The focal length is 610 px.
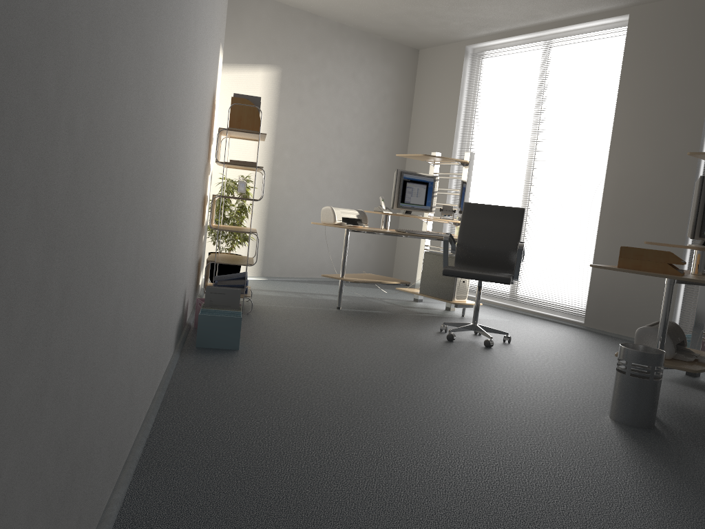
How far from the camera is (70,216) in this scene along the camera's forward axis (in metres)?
1.02

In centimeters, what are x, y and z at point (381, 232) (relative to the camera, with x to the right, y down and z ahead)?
(25, -27, 512)

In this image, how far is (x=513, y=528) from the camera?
5.93ft

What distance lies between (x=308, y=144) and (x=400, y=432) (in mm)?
4972

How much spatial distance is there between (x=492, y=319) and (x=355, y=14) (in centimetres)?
360

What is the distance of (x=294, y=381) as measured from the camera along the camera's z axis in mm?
3046

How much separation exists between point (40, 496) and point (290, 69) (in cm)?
624

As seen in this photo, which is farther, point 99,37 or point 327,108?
point 327,108

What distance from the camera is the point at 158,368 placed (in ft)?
8.41

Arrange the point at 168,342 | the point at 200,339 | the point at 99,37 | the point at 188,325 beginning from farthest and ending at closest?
the point at 188,325 → the point at 200,339 → the point at 168,342 → the point at 99,37

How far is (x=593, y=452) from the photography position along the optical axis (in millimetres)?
2516

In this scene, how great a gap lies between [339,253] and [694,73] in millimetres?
4097

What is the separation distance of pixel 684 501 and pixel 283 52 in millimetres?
5800

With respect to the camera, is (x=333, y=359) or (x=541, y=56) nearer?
(x=333, y=359)

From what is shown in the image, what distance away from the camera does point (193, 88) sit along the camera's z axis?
2.97 meters

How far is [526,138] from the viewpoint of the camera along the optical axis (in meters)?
6.49

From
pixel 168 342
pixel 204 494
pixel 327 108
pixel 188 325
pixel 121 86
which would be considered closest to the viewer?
pixel 121 86

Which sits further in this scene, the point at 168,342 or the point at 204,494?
the point at 168,342

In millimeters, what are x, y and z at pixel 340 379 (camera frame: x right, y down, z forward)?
(-63, 598, 3186)

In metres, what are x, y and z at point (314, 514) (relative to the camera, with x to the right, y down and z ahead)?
(-0.11, 0.72, 1.76)

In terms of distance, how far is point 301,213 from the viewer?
7.05 m

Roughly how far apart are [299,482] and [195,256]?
8.42 ft

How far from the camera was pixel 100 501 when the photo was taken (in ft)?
5.04
